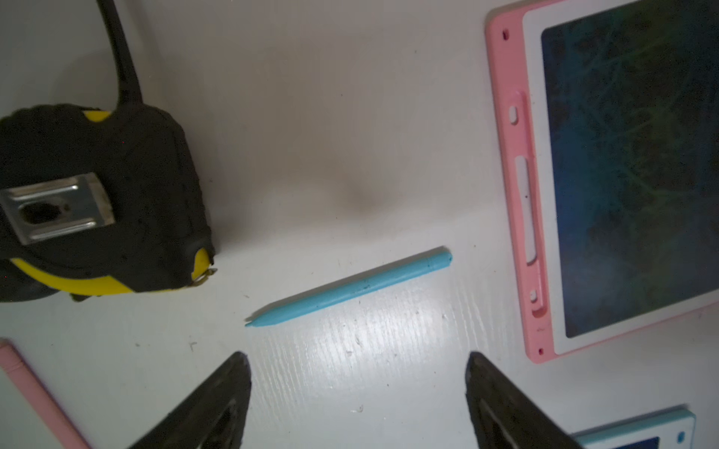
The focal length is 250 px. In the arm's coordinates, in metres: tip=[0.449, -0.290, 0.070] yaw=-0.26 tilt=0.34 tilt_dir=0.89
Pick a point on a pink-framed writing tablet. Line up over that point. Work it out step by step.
Pink-framed writing tablet: at (509, 194)
Going straight down, the gripper lands at: (346, 303)
Offset right in the image ~ 0.092 m
Offset up in the image ~ 0.056 m
Image right, in the arm's axes = (cos(yaw), sin(yaw)) = (cos(-0.26), sin(-0.26)) = (0.966, -0.257)
Image up, in the arm's axes = (-sin(yaw), cos(yaw)) = (0.257, 0.966)
Move = offset right * image right + offset up * image up = 0.092 * (0.966, -0.257) + 0.056 * (0.257, 0.966) = (0.103, 0.030) m
Target = tip + move = (0.449, -0.290) + (0.103, 0.030) = (0.552, -0.260) m
Length of the move = sqrt(0.103**2 + 0.030**2) = 0.107 m
Lined up before the move (within 0.02 m)? 0.107 >= 0.02, so no
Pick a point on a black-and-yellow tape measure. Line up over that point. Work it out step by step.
Black-and-yellow tape measure: at (96, 202)
Going straight down, the gripper lands at: (346, 303)
Offset right in the image ~ -0.096 m
Offset up in the image ~ 0.057 m
Image right, in the arm's axes = (cos(yaw), sin(yaw)) = (cos(-0.26), sin(-0.26)) = (0.966, -0.257)
Image up, in the arm's axes = (-sin(yaw), cos(yaw)) = (0.257, 0.966)
Move = offset right * image right + offset up * image up = -0.096 * (0.966, -0.257) + 0.057 * (0.257, 0.966) = (-0.078, 0.080) m
Target = tip + move = (0.449, -0.290) + (-0.078, 0.080) = (0.371, -0.210) m
Length of the move = sqrt((-0.078)**2 + 0.080**2) = 0.112 m
Lined up before the move (within 0.02 m)? 0.112 >= 0.02, so no
